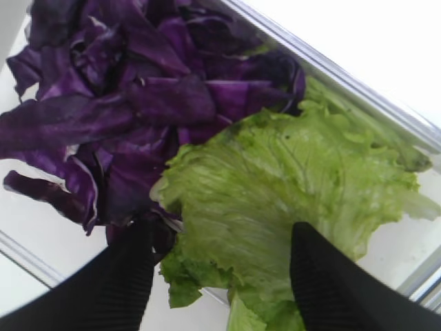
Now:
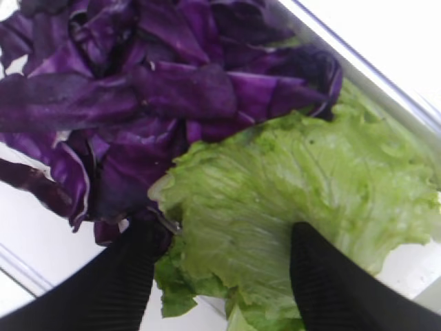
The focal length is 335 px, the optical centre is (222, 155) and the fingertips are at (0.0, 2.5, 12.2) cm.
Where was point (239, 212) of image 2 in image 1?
[228, 205]
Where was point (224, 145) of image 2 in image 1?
[207, 145]
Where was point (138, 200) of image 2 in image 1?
[142, 202]
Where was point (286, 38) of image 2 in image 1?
[257, 46]
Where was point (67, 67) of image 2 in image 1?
[71, 90]
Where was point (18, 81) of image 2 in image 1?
[31, 106]
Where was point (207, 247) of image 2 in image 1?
[206, 235]
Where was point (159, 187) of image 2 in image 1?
[157, 188]
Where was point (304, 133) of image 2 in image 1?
[279, 129]
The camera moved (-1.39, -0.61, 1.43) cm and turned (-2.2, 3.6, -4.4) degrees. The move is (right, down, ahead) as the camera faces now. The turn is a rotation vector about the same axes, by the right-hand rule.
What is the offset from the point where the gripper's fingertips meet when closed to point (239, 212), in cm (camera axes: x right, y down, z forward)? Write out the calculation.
In image 1: (228, 205)
Lens distortion: small
Without the rotation = (228, 205) rotated by (2.2, -3.6, 4.4) degrees = (204, 191)
Disparity in x = 204 - 239 = -35 px
Pixels from centre = 204 - 222 = -18 px
Depth = (focal length × move right - pixels from centre × move ahead) / disparity = (335 × (-1.39) - (-18) × 1.43) / (-35) = (-465.65 - (-25.74)) / (-35) = -439.91 / (-35) = 12.6 cm
Right of the camera = (x - centre x) × depth / focal length = (239 - 222) × 12.6 / 335 = 0.6 cm
Down from the camera = (y - centre y) × depth / focal length = (212 - 155) × 12.6 / 335 = 2.1 cm
Offset = (right, down, depth) - fingertips = (0.6, 2.1, 12.6) - (0.0, 2.5, 12.2) = (0.6, -0.4, 0.4) cm
Would the fingertips close on that exact spot? yes
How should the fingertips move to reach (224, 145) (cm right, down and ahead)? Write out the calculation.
In image 1: (207, 145)
Lens distortion: small
Without the rotation = (207, 145) rotated by (2.2, -3.6, 4.4) degrees = (187, 130)
Disparity in x = 187 - 224 = -37 px
Pixels from centre = 187 - 222 = -35 px
Depth = (focal length × move right - pixels from centre × move ahead) / disparity = (335 × (-1.39) - (-35) × 1.43) / (-37) = (-465.65 - (-50.05)) / (-37) = -415.6 / (-37) = 11.2 cm
Right of the camera = (x - centre x) × depth / focal length = (224 - 222) × 11.2 / 335 = 0.1 cm
Down from the camera = (y - centre y) × depth / focal length = (145 - 155) × 11.2 / 335 = -0.3 cm
Offset = (right, down, depth) - fingertips = (0.1, -0.3, 11.2) - (0.0, 2.5, 12.2) = (0.1, -2.8, -1.0) cm
Would the fingertips close on that exact spot? no
